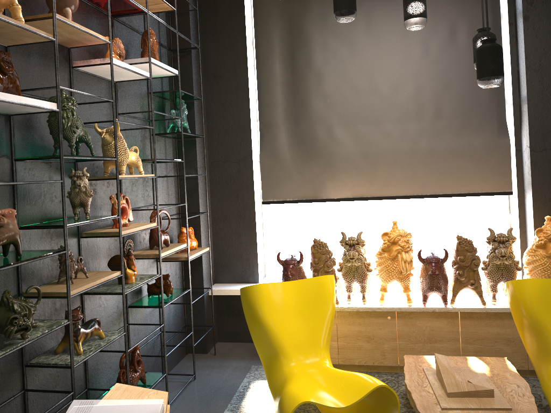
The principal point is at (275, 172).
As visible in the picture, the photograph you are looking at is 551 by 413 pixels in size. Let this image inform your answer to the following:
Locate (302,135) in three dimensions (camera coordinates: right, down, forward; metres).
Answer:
(0.24, -0.34, 4.36)

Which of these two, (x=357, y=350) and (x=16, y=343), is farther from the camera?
(x=357, y=350)

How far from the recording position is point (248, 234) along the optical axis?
4.49 meters

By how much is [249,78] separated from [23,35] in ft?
8.31

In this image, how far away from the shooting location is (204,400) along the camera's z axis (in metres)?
3.39

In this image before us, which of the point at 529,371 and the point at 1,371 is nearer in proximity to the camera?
the point at 1,371

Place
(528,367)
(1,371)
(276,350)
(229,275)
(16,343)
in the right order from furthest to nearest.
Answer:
(229,275), (528,367), (276,350), (1,371), (16,343)

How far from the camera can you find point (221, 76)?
4.52 metres

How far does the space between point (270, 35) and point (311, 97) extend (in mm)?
701

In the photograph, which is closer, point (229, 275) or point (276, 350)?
point (276, 350)

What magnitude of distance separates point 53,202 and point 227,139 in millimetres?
2117

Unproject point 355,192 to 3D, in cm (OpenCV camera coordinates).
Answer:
(72, 18, 429)

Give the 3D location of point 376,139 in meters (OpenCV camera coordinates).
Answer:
(0.90, -0.29, 4.24)

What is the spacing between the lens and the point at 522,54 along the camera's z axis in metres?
3.85

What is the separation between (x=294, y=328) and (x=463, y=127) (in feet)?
7.54

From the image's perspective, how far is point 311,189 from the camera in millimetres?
4375

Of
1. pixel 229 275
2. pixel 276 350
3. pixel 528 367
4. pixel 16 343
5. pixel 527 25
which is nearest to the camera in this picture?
pixel 16 343

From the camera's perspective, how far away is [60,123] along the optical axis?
7.46ft

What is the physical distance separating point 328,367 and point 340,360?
2.85 ft

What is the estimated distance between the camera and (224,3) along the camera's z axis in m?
4.51

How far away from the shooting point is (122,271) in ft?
9.03

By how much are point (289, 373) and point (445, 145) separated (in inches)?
92.9

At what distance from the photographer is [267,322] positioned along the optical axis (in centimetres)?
297
